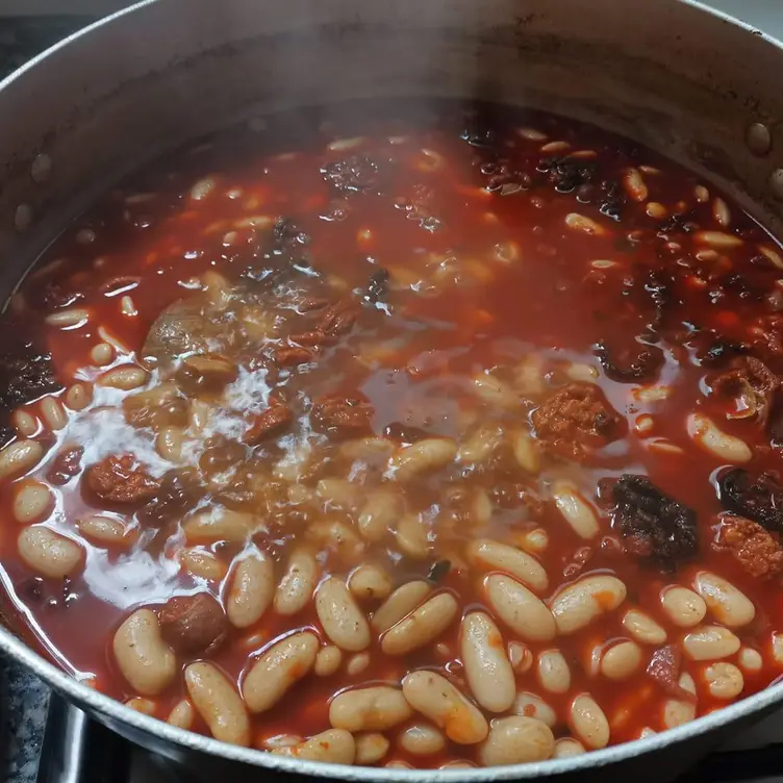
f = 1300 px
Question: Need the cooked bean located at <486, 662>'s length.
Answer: 2.5 cm

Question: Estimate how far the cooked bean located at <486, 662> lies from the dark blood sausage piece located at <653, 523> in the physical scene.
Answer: 5.9 cm

